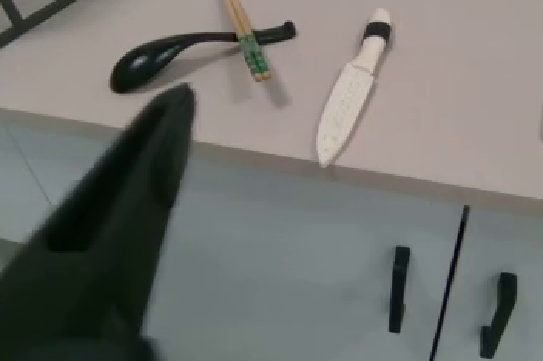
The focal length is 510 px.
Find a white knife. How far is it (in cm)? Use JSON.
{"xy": [352, 101], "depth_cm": 37.7}
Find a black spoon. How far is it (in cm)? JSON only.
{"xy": [161, 62], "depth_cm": 39.4}
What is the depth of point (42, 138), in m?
0.40
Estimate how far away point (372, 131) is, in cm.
35.8
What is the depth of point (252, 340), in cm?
55.4
